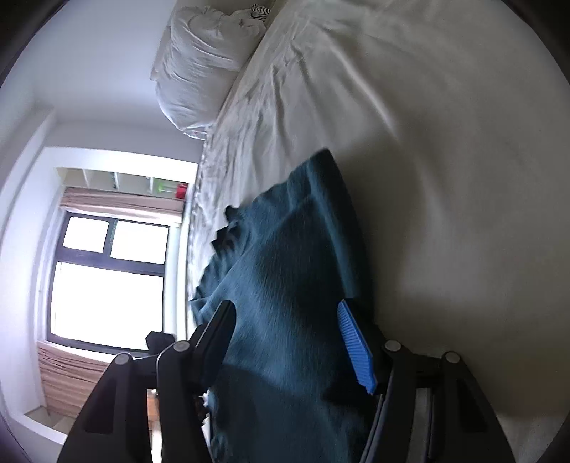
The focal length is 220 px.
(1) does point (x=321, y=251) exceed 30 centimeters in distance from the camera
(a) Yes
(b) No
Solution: b
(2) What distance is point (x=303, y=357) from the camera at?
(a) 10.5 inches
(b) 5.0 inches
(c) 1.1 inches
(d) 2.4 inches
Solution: b
